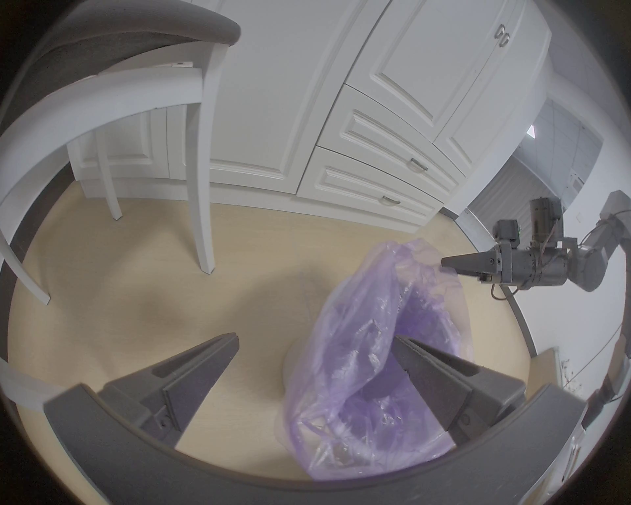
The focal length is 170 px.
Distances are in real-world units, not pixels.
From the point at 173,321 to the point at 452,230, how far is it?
2.271 meters

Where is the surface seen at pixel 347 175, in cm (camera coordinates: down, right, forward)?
(-26.2, 10.9, 53.8)

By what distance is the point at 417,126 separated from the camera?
0.417 m

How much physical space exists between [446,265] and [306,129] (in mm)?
443

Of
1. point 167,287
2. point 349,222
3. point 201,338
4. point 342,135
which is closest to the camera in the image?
point 201,338

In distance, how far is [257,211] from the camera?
564mm

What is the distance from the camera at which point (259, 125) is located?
0.353 meters

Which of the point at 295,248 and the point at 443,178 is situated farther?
the point at 443,178

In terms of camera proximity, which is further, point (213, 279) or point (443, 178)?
point (443, 178)

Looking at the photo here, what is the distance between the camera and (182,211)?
1.443 ft

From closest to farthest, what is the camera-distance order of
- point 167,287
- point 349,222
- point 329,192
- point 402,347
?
point 402,347 → point 167,287 → point 329,192 → point 349,222

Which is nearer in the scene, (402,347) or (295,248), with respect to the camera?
(402,347)

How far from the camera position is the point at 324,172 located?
0.513 m

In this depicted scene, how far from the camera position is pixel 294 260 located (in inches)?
19.47

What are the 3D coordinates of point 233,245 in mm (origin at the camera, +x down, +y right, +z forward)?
(-22, -224, 445)

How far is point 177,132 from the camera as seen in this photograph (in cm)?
29.6

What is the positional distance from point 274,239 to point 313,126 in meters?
0.342

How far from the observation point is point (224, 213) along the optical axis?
0.503 meters

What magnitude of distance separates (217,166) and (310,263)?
393 millimetres

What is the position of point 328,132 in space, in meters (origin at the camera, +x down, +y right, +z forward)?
(-0.330, 0.037, 0.407)

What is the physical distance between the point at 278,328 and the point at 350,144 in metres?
0.532

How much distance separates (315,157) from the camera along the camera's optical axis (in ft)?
1.522

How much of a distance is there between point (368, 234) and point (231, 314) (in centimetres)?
62.9
